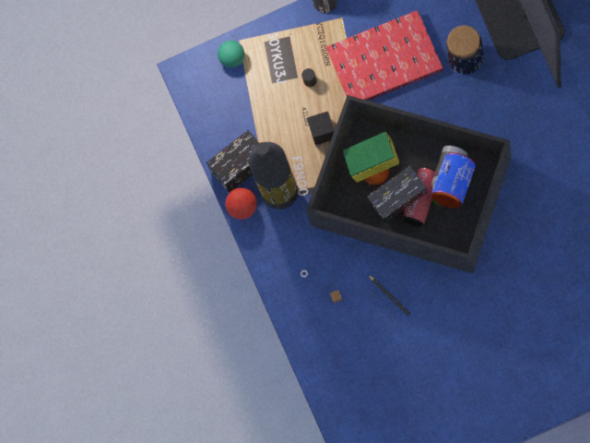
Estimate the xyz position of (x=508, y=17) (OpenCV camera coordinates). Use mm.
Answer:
(515, -491, 5233)

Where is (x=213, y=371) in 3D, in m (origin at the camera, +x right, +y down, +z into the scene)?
(-0.214, 0.394, 5.692)

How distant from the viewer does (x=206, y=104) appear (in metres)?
5.272

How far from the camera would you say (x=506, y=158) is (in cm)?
505.3

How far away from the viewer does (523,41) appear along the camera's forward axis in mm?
5209

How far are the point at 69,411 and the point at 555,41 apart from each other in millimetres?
1735

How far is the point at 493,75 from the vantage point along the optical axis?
17.071 ft

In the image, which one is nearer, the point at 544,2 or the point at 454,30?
the point at 544,2

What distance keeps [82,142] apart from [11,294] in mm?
464

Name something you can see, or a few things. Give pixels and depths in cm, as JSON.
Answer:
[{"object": "book", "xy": [384, 57], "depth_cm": 523.0}, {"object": "ball", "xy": [230, 53], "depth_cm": 523.4}]

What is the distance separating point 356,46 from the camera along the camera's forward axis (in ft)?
17.216

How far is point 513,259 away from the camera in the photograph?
5.058 metres

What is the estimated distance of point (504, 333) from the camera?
500.6 centimetres

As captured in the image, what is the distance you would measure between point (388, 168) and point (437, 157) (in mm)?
146

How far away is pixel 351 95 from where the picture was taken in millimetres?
5210

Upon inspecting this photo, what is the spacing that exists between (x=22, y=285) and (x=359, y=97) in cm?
118.2

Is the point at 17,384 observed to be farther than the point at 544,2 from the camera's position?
Yes

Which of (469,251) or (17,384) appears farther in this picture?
(17,384)
